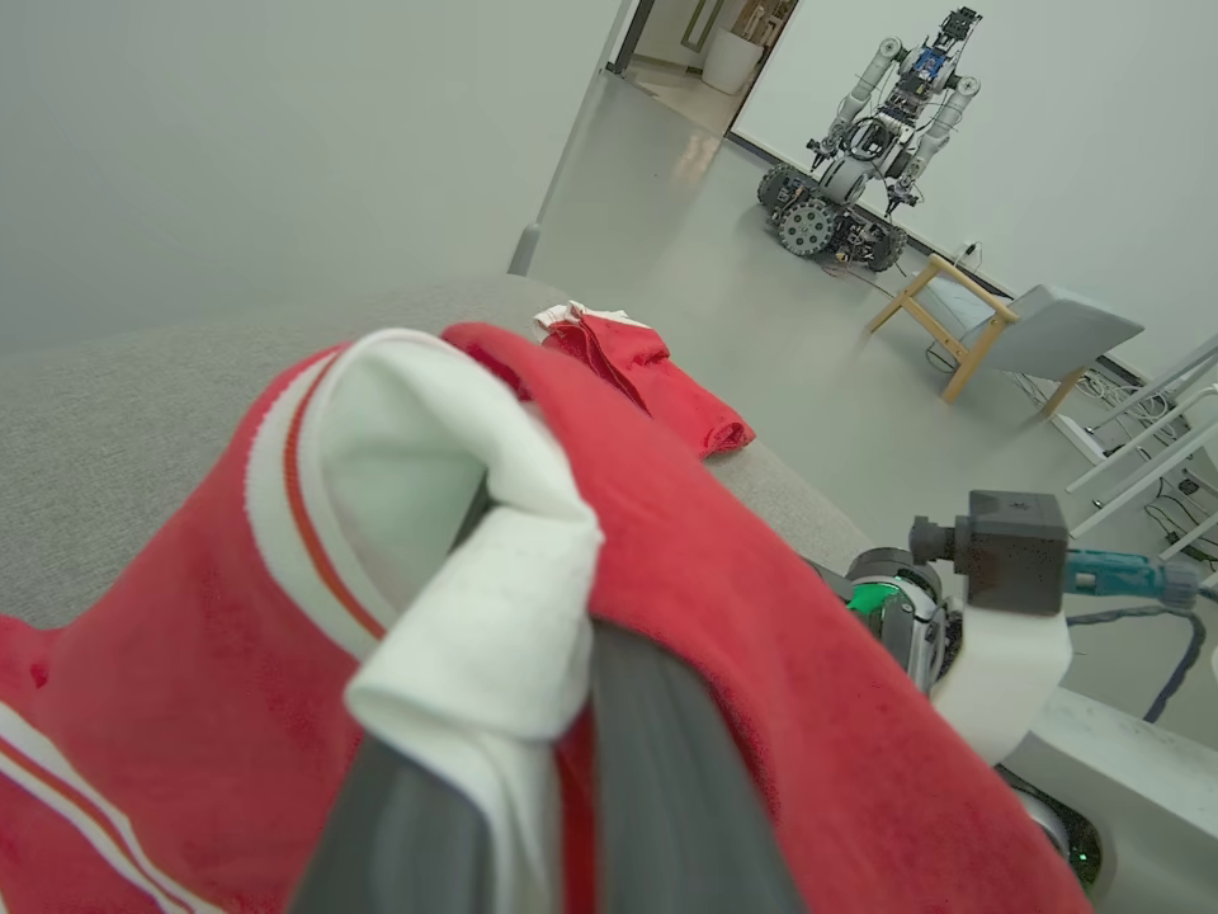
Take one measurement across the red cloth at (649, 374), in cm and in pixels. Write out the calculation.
Physical size ≈ 17.7 cm
Opposite edges: (576, 321), (745, 444)
Apparent size = √((745 − 576)² + (444 − 321)²) = 209 px
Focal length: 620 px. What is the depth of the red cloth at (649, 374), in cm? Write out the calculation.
Distance = focal length × physical size ÷ apparent size = 620 × 17.7 ÷ 209 = 52.5 cm
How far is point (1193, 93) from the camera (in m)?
2.529
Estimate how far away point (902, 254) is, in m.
3.338
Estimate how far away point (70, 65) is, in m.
0.485
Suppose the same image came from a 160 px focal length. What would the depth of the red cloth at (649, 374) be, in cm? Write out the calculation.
Distance = focal length × physical size ÷ apparent size = 160 × 17.7 ÷ 209 = 13.6 cm
